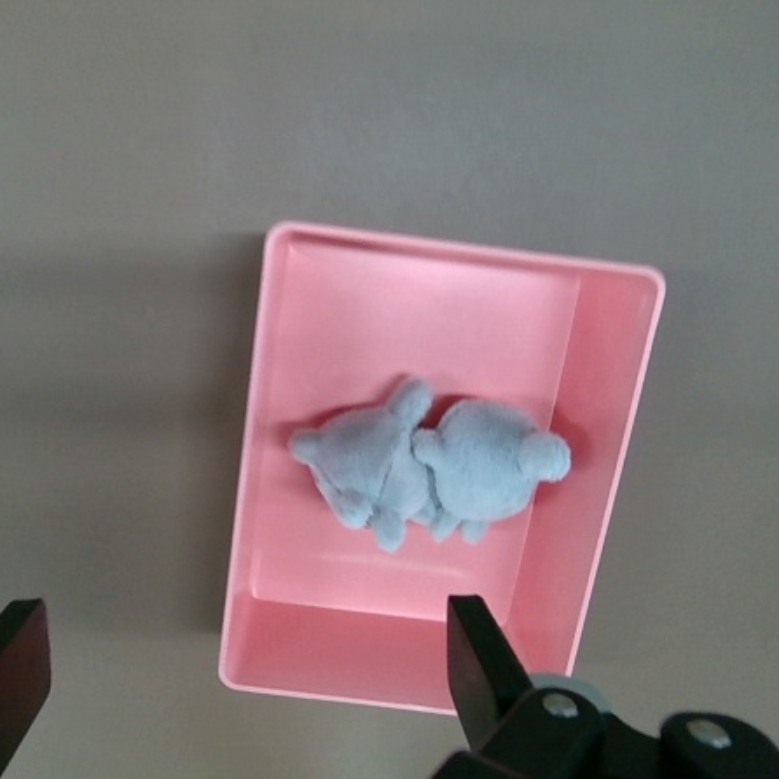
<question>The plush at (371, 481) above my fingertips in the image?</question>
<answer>yes</answer>
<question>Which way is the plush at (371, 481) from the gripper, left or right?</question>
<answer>right</answer>
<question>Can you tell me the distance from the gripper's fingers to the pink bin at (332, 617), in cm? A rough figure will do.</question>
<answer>41 cm</answer>
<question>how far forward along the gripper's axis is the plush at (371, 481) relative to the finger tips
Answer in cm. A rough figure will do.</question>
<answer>29 cm</answer>
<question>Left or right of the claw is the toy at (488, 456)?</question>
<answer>right</answer>
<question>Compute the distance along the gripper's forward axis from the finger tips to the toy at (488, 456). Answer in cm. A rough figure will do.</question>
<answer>29 cm</answer>
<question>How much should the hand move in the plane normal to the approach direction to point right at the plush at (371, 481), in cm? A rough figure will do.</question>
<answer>7 cm to the right; 5 cm down</answer>
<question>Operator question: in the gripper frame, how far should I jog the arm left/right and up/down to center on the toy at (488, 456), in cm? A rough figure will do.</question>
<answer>15 cm to the right; 4 cm down</answer>
